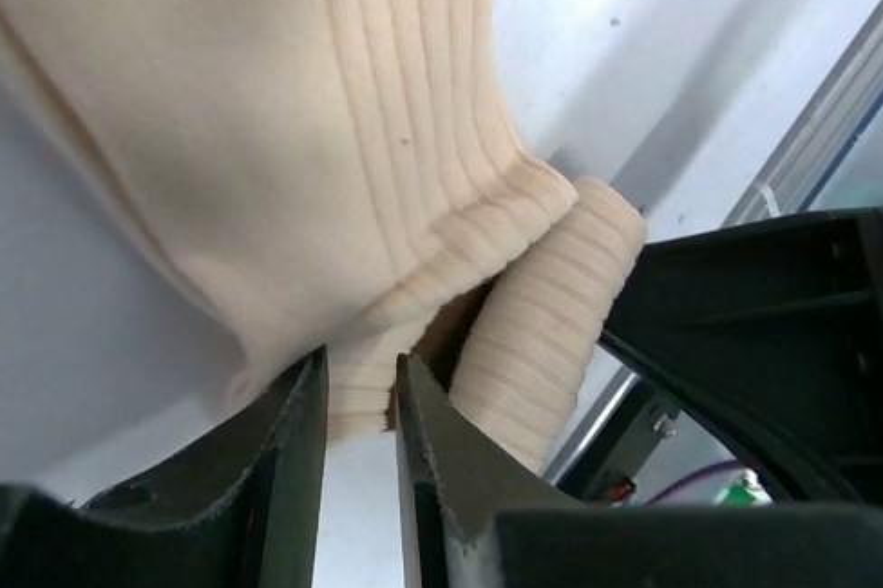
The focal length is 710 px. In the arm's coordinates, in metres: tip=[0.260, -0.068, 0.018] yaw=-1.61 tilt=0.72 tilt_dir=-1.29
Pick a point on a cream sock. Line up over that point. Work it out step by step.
Cream sock: at (518, 380)
Spot straight below the gripper: (340, 347)
Gap right in the image: about 0.042 m
Gap up in the image: about -0.023 m
Image right, in the arm's axes = (cos(yaw), sin(yaw)) = (cos(-1.61), sin(-1.61)) = (-0.039, -0.999)
Image up, in the arm's axes = (-sin(yaw), cos(yaw)) = (0.999, -0.039)
Move = gap right * image right + gap up * image up = 0.042 * (-0.039, -0.999) + (-0.023) * (0.999, -0.039) = (-0.025, -0.041) m
Target = tip + move = (0.260, -0.068) + (-0.025, -0.041) = (0.235, -0.109) m
Distance to move = sqrt((-0.025)^2 + (-0.041)^2) = 0.048 m
Lined up already (within 0.02 m)? 0.048 >= 0.02, so no
